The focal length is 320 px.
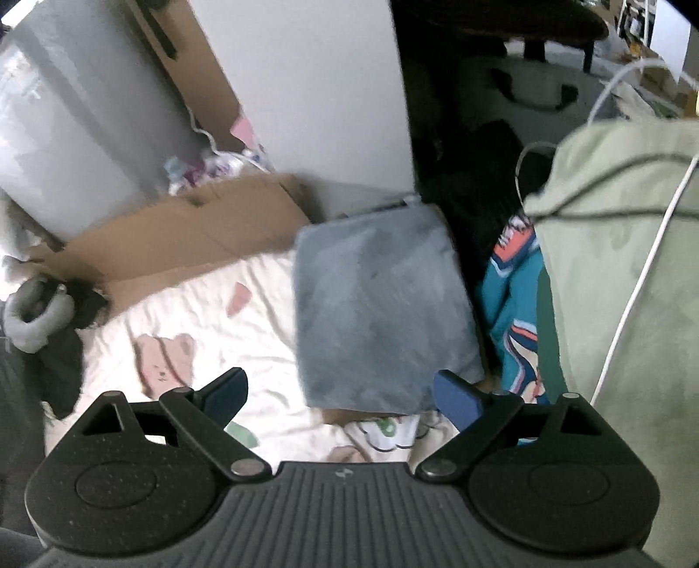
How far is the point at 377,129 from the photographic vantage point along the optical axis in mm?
483

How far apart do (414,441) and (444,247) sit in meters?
0.313

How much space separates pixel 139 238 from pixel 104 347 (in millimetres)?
327

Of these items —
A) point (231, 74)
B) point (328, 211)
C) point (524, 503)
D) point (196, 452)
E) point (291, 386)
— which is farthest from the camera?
point (328, 211)

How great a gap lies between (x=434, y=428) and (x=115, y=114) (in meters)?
0.883

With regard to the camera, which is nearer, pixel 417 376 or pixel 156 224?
pixel 417 376

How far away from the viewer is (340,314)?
0.468 meters

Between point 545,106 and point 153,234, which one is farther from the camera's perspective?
point 153,234

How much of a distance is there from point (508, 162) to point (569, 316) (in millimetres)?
489

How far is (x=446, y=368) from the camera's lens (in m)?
0.421

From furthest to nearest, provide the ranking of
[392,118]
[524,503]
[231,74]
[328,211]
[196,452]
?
[328,211]
[392,118]
[231,74]
[196,452]
[524,503]

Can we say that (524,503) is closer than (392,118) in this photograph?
Yes

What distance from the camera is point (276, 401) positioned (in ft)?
1.800

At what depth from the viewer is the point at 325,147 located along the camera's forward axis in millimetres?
507

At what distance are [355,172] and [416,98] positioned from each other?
0.274m

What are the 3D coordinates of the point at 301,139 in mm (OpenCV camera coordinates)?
(-70, -251, 485)

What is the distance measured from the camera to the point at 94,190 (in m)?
0.575

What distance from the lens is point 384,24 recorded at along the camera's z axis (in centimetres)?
31.8

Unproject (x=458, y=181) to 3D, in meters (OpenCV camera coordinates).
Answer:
(0.228, -0.221, 0.592)

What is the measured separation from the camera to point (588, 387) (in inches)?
7.38

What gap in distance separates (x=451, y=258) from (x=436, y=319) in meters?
0.100

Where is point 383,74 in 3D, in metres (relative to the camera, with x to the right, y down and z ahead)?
(0.058, -0.317, 0.392)

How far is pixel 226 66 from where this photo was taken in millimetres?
348
